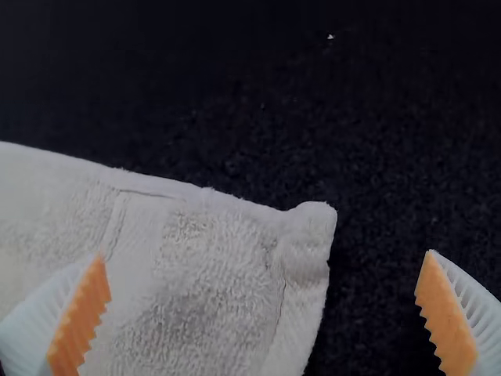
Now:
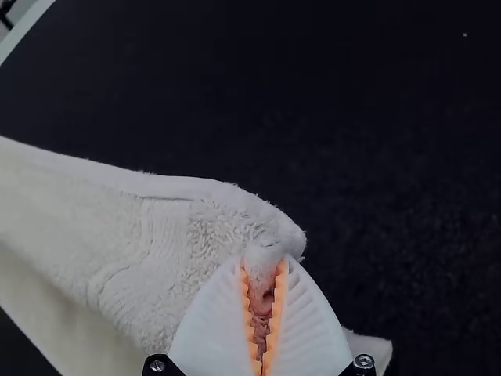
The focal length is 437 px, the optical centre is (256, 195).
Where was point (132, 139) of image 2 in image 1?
out of view
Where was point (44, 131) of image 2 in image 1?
out of view
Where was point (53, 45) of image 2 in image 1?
out of view
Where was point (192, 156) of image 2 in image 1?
out of view
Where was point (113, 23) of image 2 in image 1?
out of view
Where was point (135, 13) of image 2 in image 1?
out of view
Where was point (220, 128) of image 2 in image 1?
out of view
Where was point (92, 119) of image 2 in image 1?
out of view
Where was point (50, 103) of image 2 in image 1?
out of view
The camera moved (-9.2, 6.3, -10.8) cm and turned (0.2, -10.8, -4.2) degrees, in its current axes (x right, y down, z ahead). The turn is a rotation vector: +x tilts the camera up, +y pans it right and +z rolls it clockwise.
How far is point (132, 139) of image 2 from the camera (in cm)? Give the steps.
In image 1: out of view, so can't triangulate
Depth ≈ 33.7 cm
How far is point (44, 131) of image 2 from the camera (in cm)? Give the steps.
In image 1: out of view, so can't triangulate
Depth ≈ 40.5 cm
